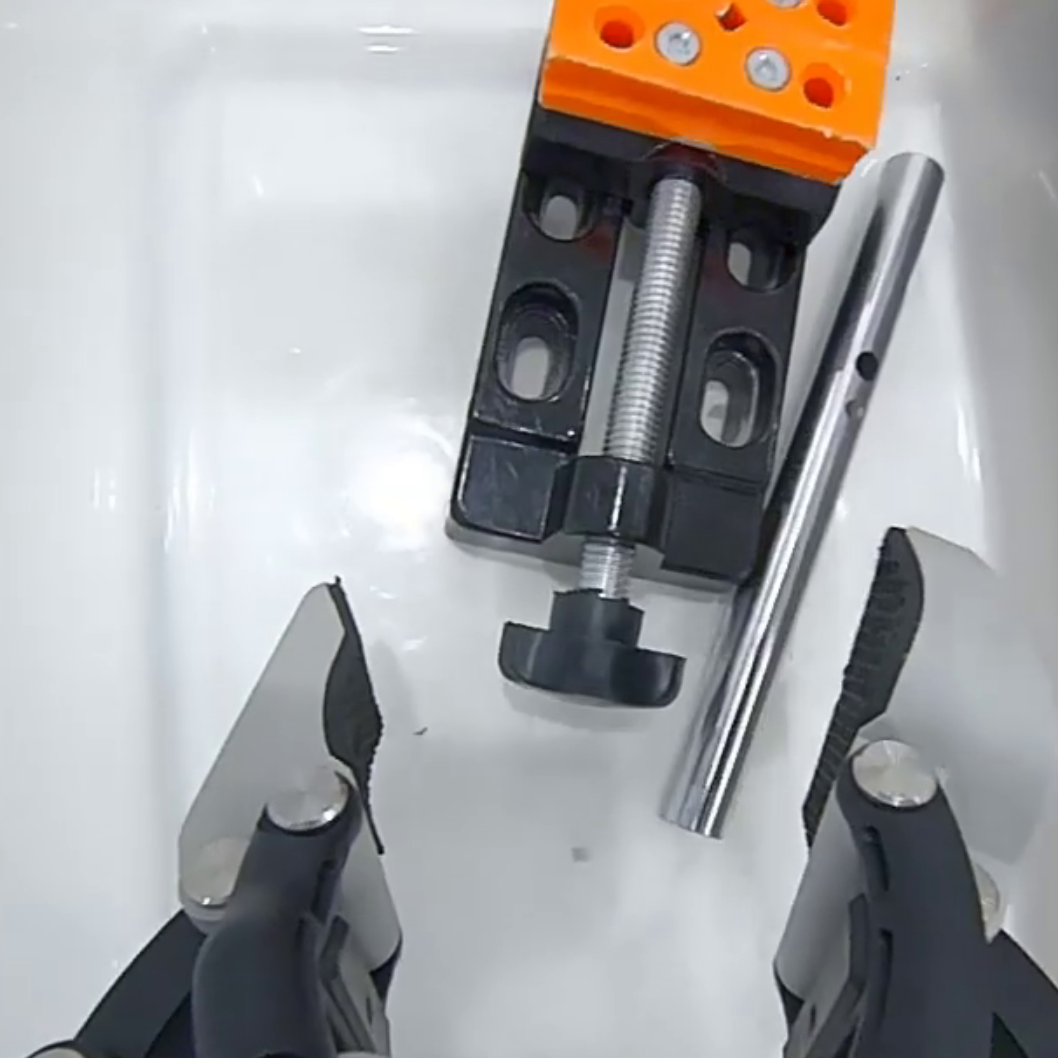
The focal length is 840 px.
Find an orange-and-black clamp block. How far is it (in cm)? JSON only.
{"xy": [709, 95], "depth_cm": 13.3}
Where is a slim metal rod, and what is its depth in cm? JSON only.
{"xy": [802, 503], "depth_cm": 16.9}
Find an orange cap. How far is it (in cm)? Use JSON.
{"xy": [809, 114], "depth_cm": 13.5}
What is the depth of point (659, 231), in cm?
15.1
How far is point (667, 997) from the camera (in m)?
0.166
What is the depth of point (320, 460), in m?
0.165
